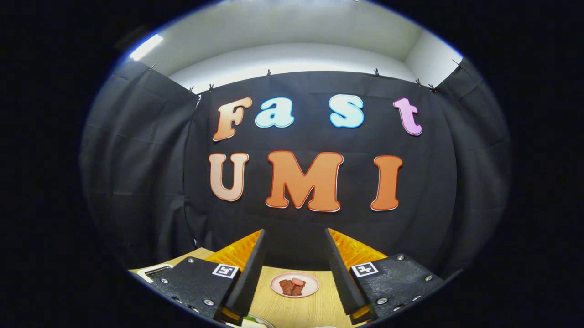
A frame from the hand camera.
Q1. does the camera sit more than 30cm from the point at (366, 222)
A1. Yes.

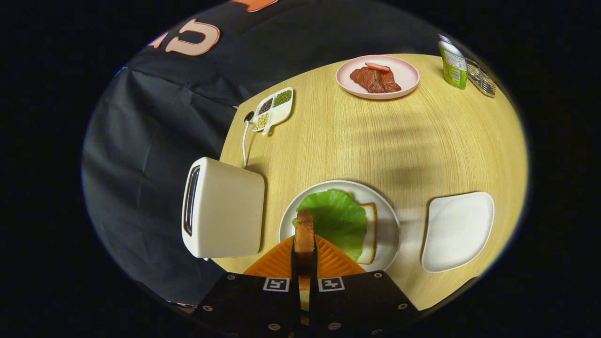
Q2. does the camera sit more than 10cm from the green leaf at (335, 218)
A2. Yes.

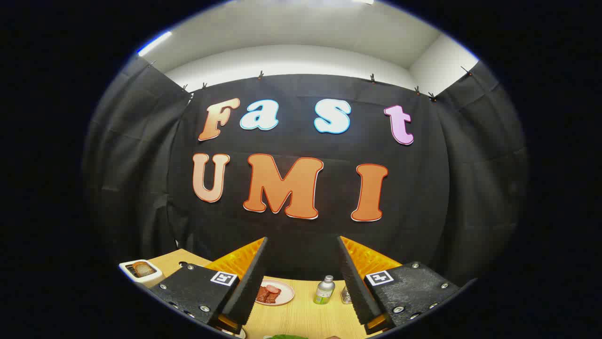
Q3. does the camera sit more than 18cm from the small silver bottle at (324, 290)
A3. Yes.

